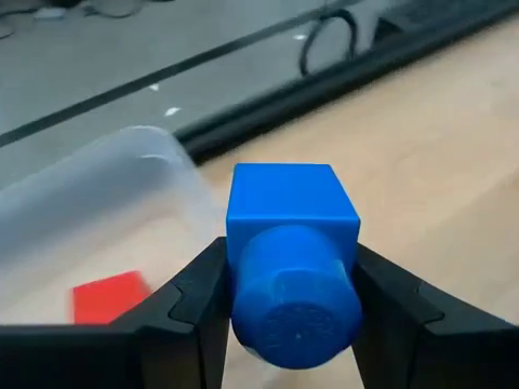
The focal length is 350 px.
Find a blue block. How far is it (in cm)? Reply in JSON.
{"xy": [292, 217], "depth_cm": 8.4}
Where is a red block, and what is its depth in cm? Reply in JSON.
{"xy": [105, 297], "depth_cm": 15.5}
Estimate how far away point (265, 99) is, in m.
0.24
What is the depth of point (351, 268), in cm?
8.4
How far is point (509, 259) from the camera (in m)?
0.19
